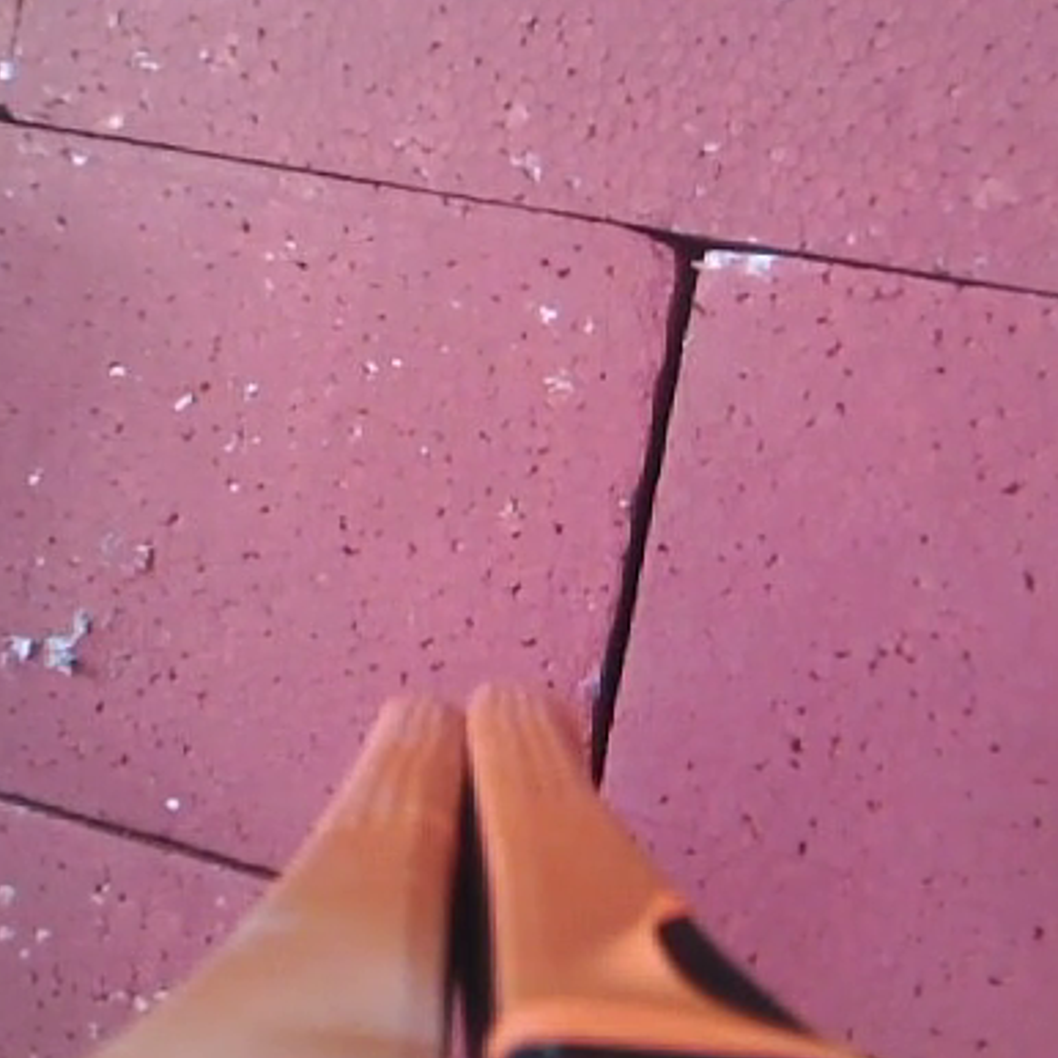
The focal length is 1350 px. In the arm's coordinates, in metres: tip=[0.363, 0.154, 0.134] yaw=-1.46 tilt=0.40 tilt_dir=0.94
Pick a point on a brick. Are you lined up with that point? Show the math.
Brick: at (985, 744)
Going straight down, the gripper lands at: (652, 580)
Error right in the picture ≈ 0.051 m
Error up in the picture ≈ -0.021 m
Picture right, in the arm's axes = (cos(yaw), sin(yaw)) = (cos(-1.46), sin(-1.46)) = (0.111, -0.994)
Picture up, in the arm's axes = (-sin(yaw), cos(yaw)) = (0.994, 0.111)
Move = error right * picture right + error up * picture up = 0.051 * (0.111, -0.994) + (-0.021) * (0.994, 0.111) = (-0.015, -0.053) m
Target = tip + move = (0.363, 0.154) + (-0.015, -0.053) = (0.348, 0.101) m
Distance to move = sqrt((-0.015)^2 + (-0.053)^2) = 0.055 m
Lined up (within 0.02 m)? 0.055 >= 0.02, so no
